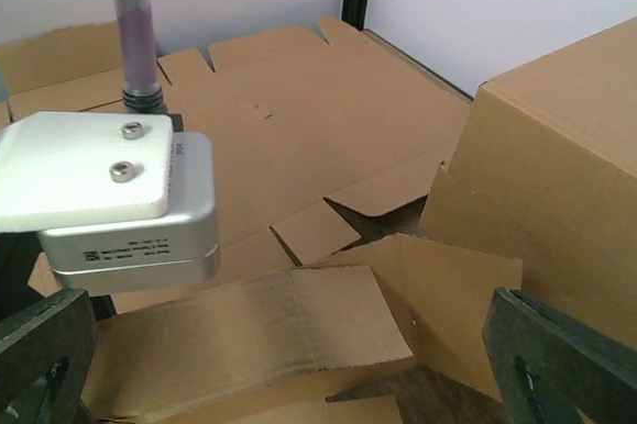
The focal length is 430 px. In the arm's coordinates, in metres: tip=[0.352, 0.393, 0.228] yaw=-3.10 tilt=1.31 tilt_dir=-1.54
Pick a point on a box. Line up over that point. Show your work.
Box: at (538, 185)
Spot straight below the gripper: below the image
Gap right in the image ≈ 0.123 m
Gap up in the image ≈ 0.100 m
Image right, in the arm's axes = (cos(yaw), sin(yaw)) = (cos(-3.10), sin(-3.10)) = (-0.999, -0.042)
Image up, in the arm's axes = (-sin(yaw), cos(yaw)) = (0.042, -0.999)
Move = gap right · image right + gap up · image up = 0.123 · (-0.999, -0.042) + 0.100 · (0.042, -0.999) = (-0.119, -0.105) m
New position = tip + move = (0.352, 0.393) + (-0.119, -0.105) = (0.233, 0.288) m
Length of the move = √((-0.119)² + (-0.105)²) = 0.159 m
Lined up before moving (within 0.02 m)? 0.159 ≥ 0.02, so no
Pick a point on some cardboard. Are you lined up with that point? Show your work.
Cardboard: at (232, 352)
Spot straight below the gripper: below the image
Gap right in the image ≈ -0.018 m
Gap up in the image ≈ 0.027 m
Image right, in the arm's axes = (cos(yaw), sin(yaw)) = (cos(-3.10), sin(-3.10)) = (-0.999, -0.042)
Image up, in the arm's axes = (-sin(yaw), cos(yaw)) = (0.042, -0.999)
Move = gap right · image right + gap up · image up = -0.018 · (-0.999, -0.042) + 0.027 · (0.042, -0.999) = (0.019, -0.026) m
New position = tip + move = (0.352, 0.393) + (0.019, -0.026) = (0.371, 0.367) m
Length of the move = √(0.019² + (-0.026)²) = 0.032 m
Lined up (within 0.02 m)? 0.032 ≥ 0.02, so no
